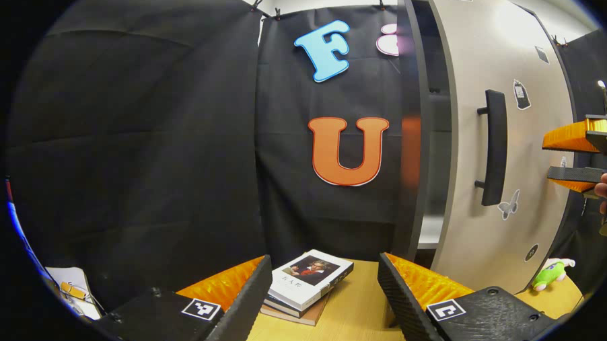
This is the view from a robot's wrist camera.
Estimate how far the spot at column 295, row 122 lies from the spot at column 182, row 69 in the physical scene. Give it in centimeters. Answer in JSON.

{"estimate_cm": 51.5}

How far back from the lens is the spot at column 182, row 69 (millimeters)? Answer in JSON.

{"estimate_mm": 594}

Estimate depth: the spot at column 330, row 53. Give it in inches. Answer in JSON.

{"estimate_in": 32.1}

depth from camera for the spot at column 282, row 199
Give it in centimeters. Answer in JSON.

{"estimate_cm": 91.4}

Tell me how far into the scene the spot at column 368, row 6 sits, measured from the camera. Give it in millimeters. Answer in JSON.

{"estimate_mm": 734}

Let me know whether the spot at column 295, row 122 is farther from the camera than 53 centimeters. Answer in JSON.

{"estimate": true}

